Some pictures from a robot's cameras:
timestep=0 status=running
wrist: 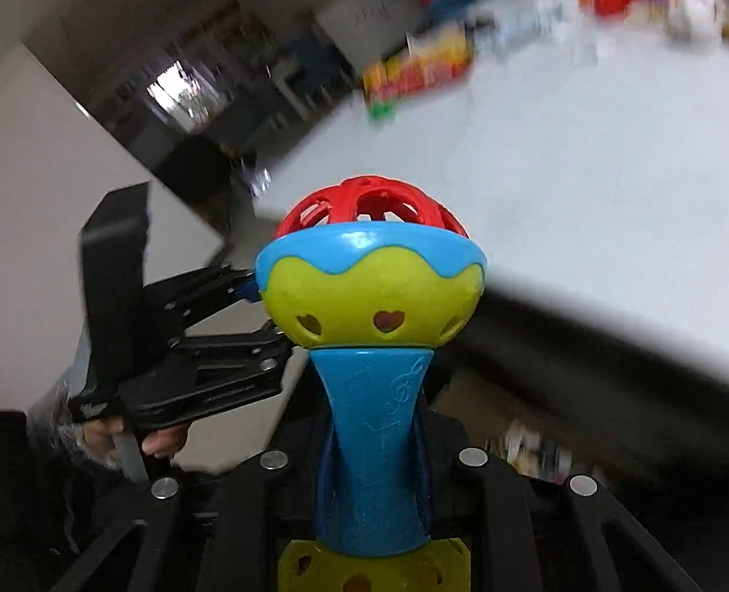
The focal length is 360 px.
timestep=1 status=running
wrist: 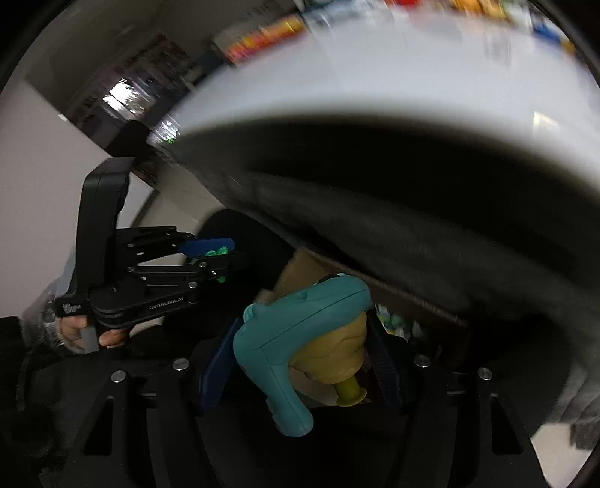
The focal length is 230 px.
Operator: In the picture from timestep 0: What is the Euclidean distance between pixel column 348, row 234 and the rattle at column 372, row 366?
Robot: approximately 3.1 cm
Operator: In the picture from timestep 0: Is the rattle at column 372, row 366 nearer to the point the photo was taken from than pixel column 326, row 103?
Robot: yes
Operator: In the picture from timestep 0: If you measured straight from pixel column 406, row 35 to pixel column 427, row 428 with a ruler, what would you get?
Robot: approximately 349.4 cm
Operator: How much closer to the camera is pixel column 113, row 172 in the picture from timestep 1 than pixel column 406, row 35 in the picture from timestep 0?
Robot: 252.8 cm
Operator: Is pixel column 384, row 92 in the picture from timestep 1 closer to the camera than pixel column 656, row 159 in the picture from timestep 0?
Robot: yes
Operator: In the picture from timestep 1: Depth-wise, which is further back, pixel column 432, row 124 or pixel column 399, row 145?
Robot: pixel column 399, row 145
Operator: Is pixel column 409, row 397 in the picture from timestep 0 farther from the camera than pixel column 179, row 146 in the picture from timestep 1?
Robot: no
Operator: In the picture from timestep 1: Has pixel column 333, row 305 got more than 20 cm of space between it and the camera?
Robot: no
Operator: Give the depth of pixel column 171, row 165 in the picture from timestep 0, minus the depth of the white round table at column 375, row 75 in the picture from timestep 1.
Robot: 230.6 cm
